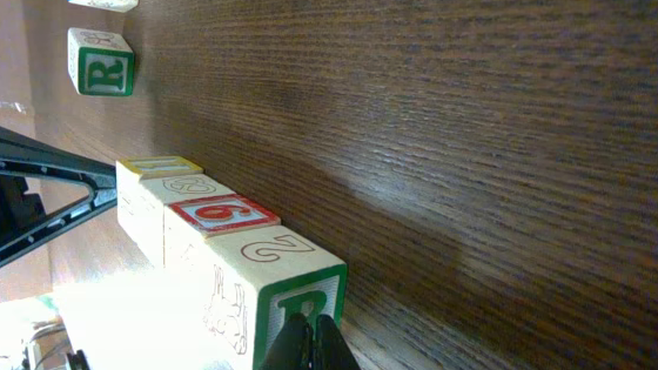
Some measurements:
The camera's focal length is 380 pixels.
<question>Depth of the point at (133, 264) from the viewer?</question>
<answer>27.3 cm</answer>
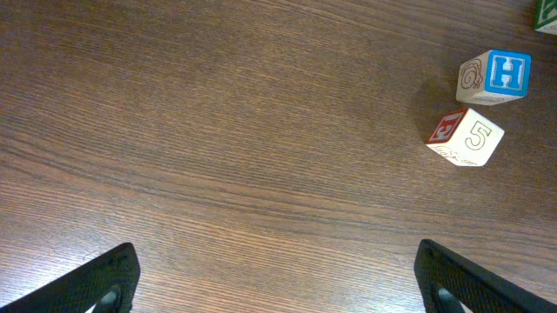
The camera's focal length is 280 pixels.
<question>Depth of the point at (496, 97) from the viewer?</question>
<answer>20.4 cm</answer>
